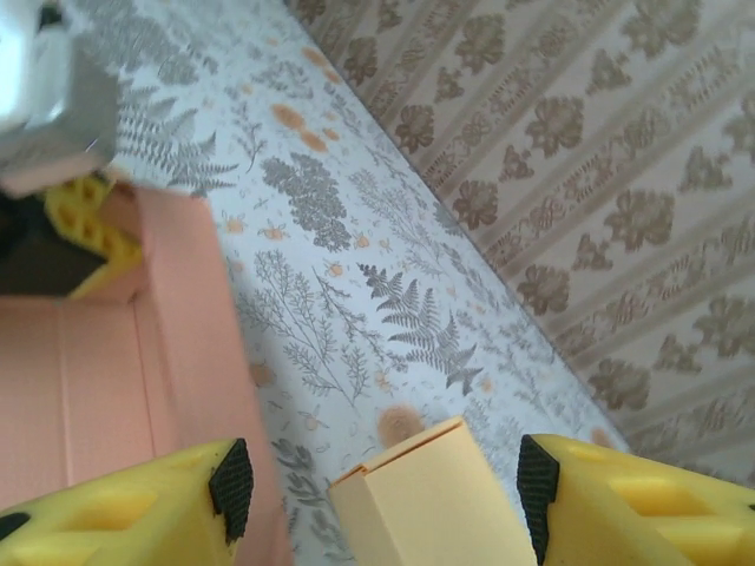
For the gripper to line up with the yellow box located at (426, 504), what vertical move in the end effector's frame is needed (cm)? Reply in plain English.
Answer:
I'd say 17.0 cm down.
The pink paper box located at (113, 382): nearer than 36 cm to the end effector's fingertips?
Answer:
yes
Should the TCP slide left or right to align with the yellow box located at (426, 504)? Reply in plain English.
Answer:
Right, I think.
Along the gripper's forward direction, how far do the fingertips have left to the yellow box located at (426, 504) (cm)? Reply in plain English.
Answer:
Still 12.7 cm.
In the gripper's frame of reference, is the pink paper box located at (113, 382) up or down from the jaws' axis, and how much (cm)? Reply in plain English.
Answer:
Go 8.2 cm down.
